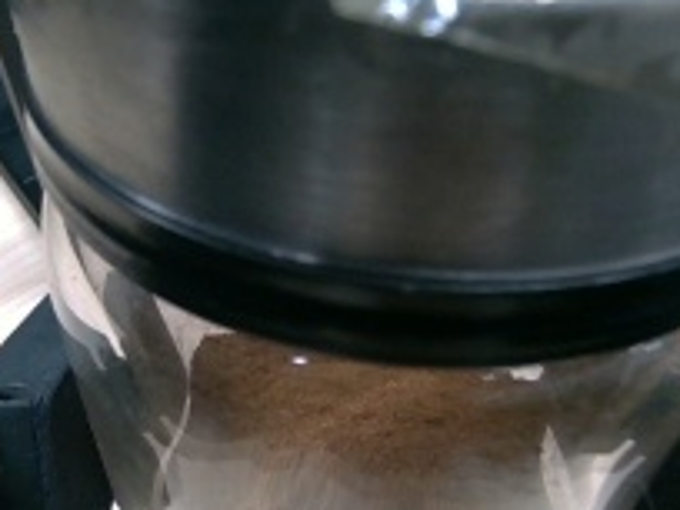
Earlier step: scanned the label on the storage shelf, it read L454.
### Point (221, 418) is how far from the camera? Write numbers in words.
Six centimetres.

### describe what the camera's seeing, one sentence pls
A blurry close-up of a clear container with a brushed-metal top and a black rim, with brown powdery or grainy material inside and dark objects beside it.

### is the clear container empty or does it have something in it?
Has some contents in it

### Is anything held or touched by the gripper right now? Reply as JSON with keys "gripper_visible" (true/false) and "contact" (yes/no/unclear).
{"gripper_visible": false, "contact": "unclear"}

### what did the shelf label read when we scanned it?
L454

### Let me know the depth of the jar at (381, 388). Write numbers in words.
Six centimetres.

